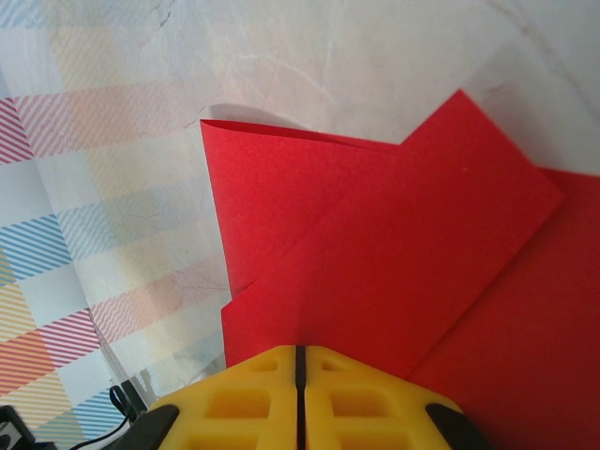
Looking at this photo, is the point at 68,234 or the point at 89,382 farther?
the point at 89,382

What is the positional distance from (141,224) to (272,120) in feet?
0.427

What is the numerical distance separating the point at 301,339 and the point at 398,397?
0.031 metres

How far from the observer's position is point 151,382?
32.9 cm

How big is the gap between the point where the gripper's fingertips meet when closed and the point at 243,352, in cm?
2.8

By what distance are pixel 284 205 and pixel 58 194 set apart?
1.417 ft

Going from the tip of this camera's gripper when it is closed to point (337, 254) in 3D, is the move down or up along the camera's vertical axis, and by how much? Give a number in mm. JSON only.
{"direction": "up", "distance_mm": 30}

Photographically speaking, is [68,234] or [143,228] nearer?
[143,228]

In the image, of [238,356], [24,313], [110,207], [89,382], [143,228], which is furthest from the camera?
[89,382]

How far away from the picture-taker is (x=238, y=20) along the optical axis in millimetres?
75

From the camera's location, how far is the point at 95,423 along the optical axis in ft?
2.257

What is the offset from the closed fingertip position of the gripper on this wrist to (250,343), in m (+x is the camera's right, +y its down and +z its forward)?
(-0.015, 0.000, 0.016)

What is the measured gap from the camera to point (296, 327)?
0.089 metres

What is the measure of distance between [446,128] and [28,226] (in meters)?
0.663

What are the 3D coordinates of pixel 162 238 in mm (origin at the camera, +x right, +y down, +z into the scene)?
(-59, 5, 163)

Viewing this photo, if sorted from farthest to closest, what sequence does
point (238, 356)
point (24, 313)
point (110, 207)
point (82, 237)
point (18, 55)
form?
point (24, 313) → point (82, 237) → point (18, 55) → point (110, 207) → point (238, 356)

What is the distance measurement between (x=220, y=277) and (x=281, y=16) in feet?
0.280

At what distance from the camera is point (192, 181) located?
118 millimetres

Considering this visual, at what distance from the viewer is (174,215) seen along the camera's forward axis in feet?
0.463

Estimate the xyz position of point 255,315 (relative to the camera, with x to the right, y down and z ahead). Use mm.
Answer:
(-11, 25, 102)

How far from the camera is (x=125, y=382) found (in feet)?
1.628

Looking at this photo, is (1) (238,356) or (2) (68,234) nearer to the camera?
(1) (238,356)

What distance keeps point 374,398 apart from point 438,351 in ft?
0.054

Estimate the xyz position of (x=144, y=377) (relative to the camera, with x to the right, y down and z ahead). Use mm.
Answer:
(-145, 145, 352)

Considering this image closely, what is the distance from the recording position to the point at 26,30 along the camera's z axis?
0.251m

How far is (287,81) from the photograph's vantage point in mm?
70

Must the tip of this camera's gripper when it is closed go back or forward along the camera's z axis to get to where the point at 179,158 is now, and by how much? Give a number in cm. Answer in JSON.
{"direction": "forward", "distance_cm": 2.8}
